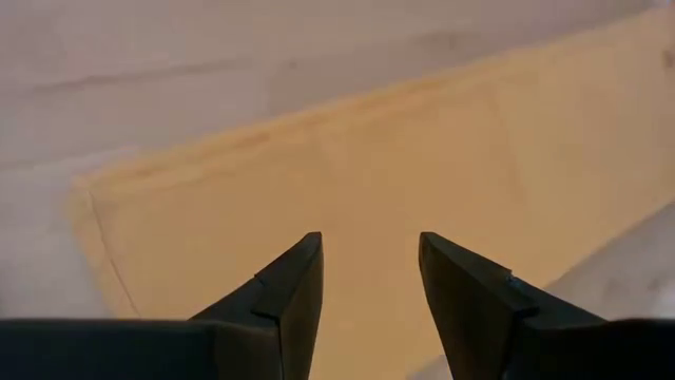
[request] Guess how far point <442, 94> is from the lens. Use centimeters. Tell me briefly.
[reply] The range from the camera to point <442, 94> is 32 centimeters.
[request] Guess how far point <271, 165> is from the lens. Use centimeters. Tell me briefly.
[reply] The range from the camera to point <271, 165> is 26 centimeters.
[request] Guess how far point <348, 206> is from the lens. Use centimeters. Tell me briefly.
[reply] The range from the camera to point <348, 206> is 28 centimeters.
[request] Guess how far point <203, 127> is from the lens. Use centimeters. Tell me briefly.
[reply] The range from the camera to point <203, 127> is 25 centimeters.
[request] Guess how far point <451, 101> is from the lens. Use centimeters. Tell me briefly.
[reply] The range from the camera to point <451, 101> is 33 centimeters.
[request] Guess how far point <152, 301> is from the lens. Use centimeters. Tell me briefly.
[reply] The range from the camera to point <152, 301> is 23 centimeters.
